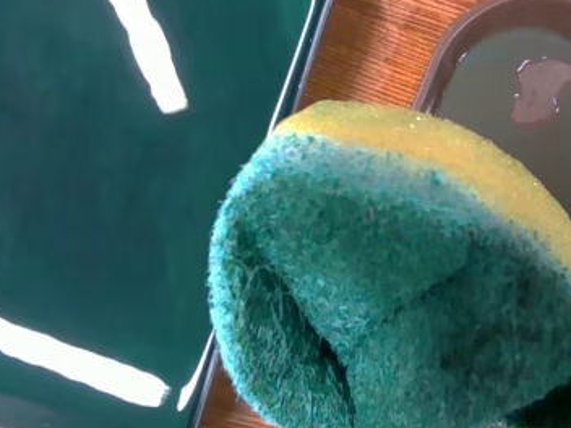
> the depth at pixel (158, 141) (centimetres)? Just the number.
24.4
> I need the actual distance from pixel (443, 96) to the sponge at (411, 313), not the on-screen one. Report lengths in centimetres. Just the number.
17.6
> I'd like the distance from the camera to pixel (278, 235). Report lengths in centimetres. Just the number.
7.0
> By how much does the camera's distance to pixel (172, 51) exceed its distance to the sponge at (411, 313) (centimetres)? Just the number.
16.6
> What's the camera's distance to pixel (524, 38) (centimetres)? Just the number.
21.6
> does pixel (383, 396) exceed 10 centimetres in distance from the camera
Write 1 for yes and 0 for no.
0
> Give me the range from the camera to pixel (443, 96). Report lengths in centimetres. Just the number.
22.5
